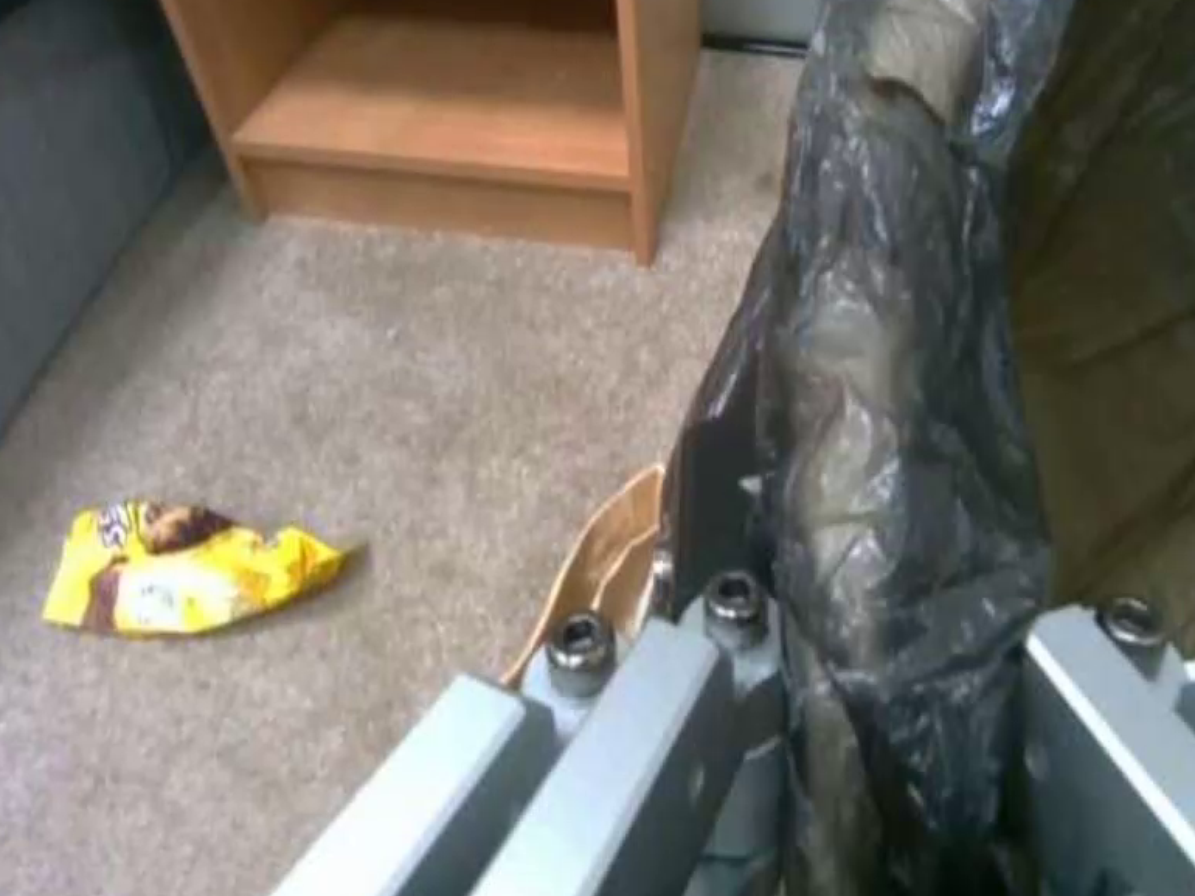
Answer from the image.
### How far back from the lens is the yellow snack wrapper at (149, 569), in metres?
Roughly 0.476 metres.

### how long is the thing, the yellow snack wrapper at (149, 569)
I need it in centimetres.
Roughly 16.6 centimetres.

